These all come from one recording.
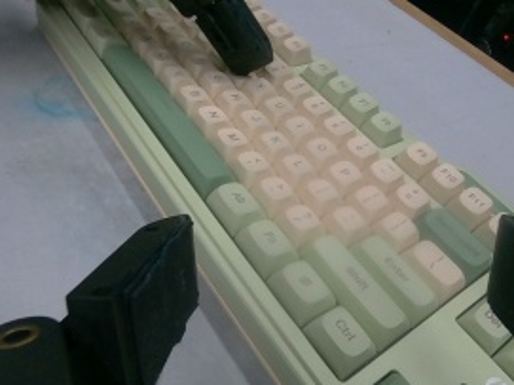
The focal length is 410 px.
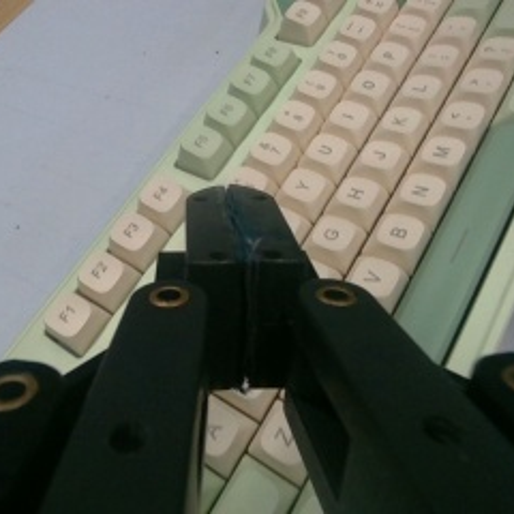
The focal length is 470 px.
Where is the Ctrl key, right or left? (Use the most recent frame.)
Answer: left
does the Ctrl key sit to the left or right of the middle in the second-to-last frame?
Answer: right
